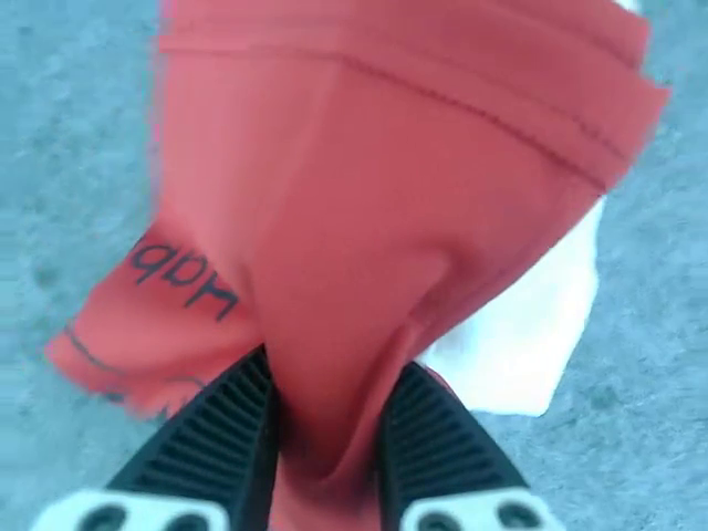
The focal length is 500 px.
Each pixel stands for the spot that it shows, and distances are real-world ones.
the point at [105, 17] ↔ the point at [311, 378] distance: 187 millimeters
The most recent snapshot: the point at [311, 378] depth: 115 millimeters
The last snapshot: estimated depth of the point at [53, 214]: 223 millimeters
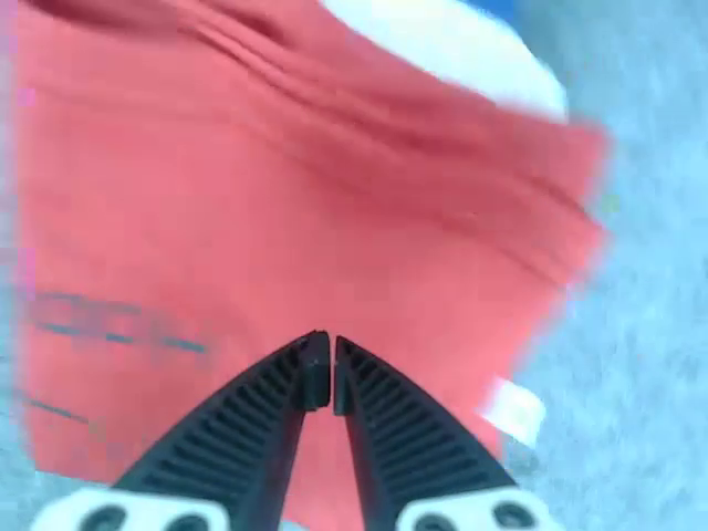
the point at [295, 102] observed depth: 170 millimeters
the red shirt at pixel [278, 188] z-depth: 177 millimeters
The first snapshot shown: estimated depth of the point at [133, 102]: 215 millimeters
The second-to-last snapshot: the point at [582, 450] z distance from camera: 250 millimeters
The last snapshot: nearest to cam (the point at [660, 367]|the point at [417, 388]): the point at [417, 388]
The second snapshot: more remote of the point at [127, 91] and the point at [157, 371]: the point at [157, 371]
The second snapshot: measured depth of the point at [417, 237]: 184 millimeters
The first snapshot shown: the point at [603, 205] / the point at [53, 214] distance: 248 millimeters
